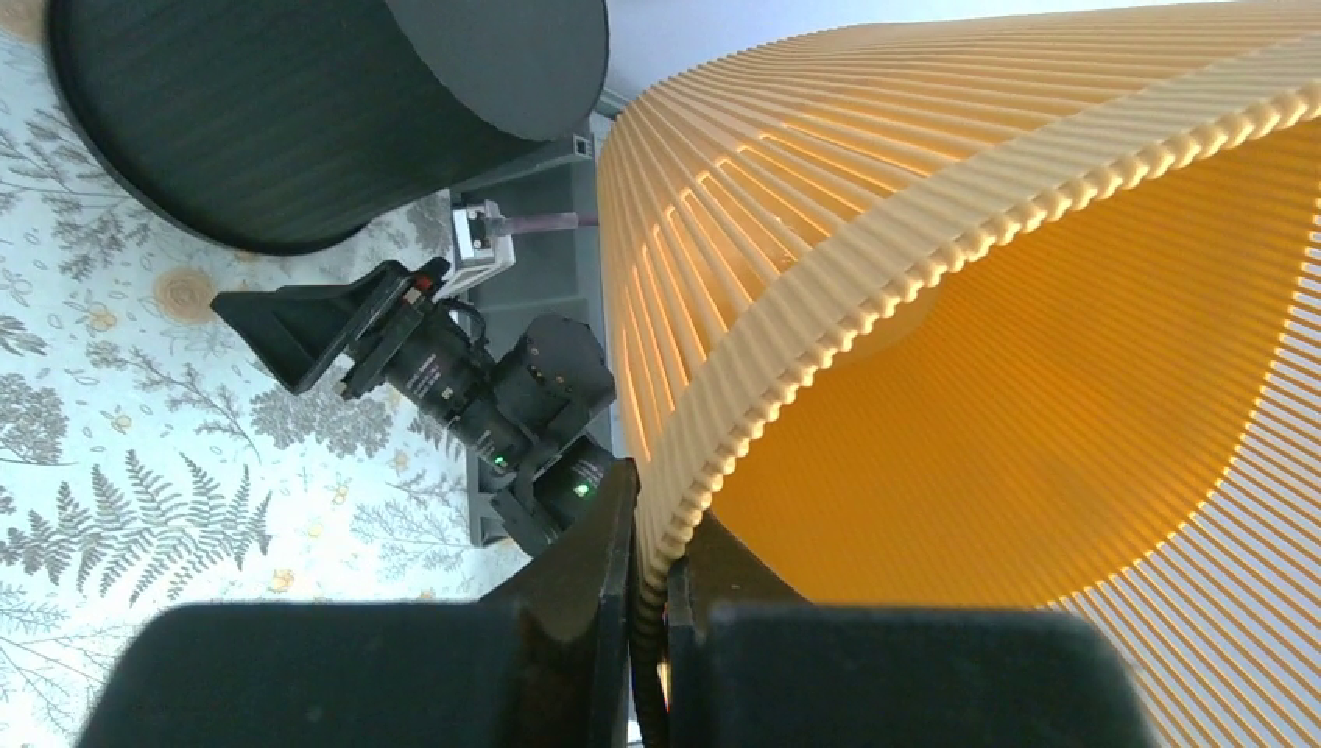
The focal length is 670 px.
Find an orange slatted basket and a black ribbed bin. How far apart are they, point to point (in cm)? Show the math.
Orange slatted basket: at (1013, 390), depth: about 22.3 cm
Black ribbed bin: at (312, 109), depth: about 35.4 cm
Gap across the image: about 33.9 cm
Depth gap = 35.4 - 22.3 = 13.1 cm
Distance = sqrt(gap across the image^2 + depth gap^2) = sqrt(33.9^2 + 13.1^2) = 36.3 cm
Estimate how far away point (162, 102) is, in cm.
38.1
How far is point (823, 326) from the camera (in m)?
0.078
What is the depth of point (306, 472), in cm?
53.0
